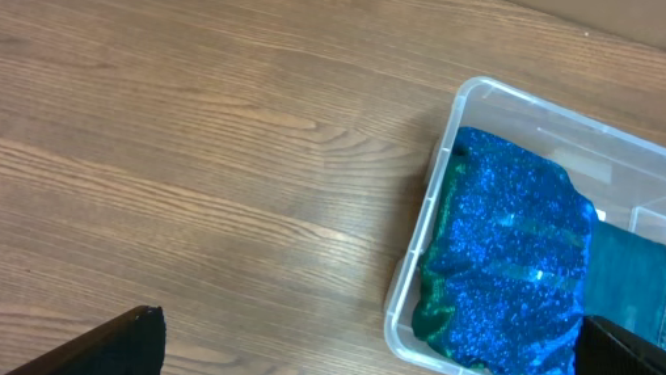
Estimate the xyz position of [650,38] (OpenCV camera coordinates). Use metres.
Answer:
(0.459, -0.215, 0.570)

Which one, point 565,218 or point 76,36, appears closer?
point 565,218

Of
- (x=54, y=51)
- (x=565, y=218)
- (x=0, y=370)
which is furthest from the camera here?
(x=54, y=51)

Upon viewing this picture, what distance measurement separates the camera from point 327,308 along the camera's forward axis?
0.492 meters

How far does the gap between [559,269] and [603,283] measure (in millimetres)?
105

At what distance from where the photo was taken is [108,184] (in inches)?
20.05

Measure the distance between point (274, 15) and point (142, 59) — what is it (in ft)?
0.568

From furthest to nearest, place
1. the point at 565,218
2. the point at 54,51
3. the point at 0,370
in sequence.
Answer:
the point at 54,51 → the point at 0,370 → the point at 565,218

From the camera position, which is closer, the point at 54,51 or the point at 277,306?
the point at 277,306

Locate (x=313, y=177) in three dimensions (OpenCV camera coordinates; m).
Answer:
(-0.022, -0.012, 0.520)

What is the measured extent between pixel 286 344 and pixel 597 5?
0.593 metres

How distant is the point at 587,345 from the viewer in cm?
8.6

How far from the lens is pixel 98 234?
0.498 m

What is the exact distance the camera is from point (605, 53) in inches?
22.62

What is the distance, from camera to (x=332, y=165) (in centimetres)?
52.4

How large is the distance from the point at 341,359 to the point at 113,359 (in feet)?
1.428

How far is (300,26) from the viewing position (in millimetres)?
558

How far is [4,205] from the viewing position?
0.501 meters

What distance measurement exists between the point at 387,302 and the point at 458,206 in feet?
0.529

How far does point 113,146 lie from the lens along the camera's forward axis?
0.517 meters

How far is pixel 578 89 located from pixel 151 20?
57.5 centimetres

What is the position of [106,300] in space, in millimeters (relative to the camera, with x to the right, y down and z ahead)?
(-245, 124, 486)

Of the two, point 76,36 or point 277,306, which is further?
point 76,36
